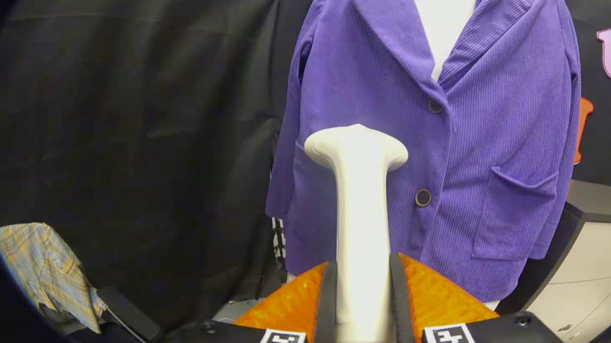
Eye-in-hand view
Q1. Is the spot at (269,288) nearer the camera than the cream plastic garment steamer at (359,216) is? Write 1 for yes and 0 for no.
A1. 0

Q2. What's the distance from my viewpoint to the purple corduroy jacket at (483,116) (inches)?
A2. I'd say 10.6 in.

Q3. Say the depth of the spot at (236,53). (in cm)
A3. It's roughly 92.8 cm from the lens.

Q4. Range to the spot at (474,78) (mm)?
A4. Roughly 263 mm from the viewpoint.

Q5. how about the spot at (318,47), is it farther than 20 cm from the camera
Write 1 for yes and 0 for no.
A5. 1

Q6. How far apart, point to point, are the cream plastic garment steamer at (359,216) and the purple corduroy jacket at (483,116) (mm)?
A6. 244 mm

